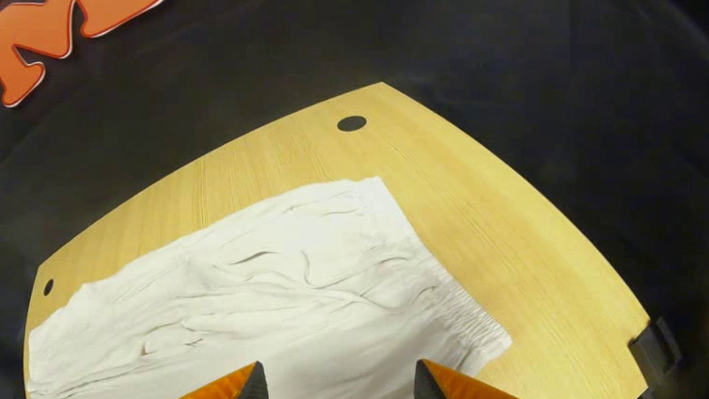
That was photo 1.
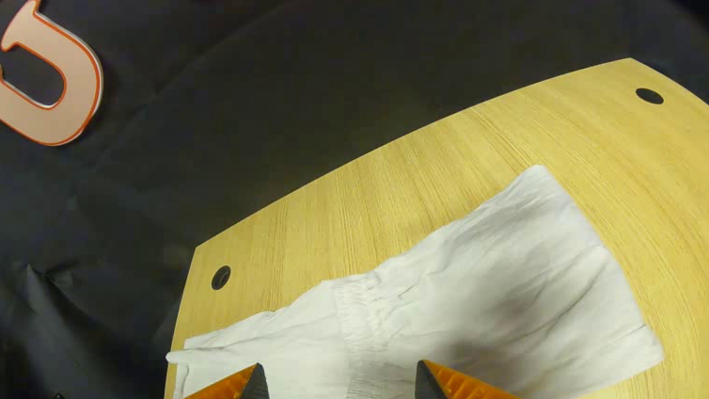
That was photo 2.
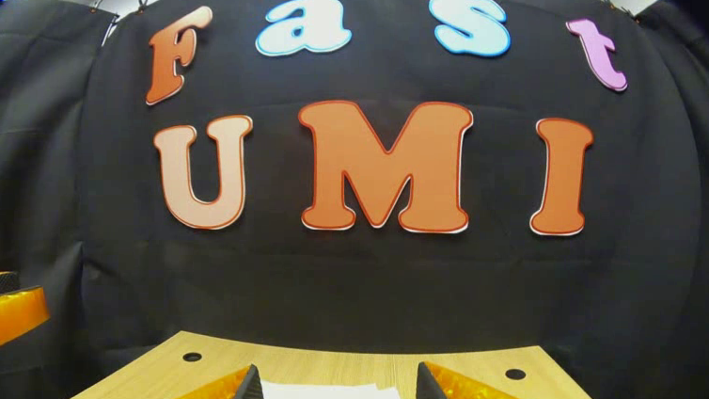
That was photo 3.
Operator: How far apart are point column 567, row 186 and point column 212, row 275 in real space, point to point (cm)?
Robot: 95.2 centimeters
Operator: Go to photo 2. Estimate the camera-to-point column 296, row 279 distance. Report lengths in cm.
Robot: 44.8 centimeters
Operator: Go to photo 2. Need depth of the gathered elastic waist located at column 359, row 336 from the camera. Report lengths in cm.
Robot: 28.0 centimeters
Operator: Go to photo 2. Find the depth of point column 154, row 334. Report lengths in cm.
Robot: 62.0 centimeters
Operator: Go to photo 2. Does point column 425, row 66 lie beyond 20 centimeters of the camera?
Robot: yes
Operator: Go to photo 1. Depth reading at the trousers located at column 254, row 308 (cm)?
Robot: 29.4 centimeters
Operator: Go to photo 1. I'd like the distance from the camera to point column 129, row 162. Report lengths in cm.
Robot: 47.9 centimeters
